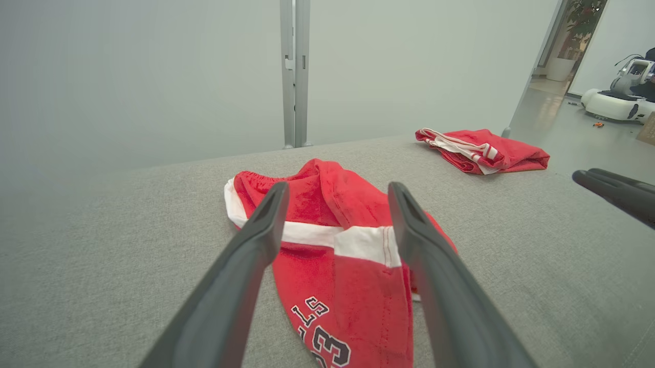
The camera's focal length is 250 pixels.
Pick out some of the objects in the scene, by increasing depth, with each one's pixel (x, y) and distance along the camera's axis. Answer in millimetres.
folded red garment: [343, 283]; 175 mm
folded red garment: [482, 152]; 406 mm

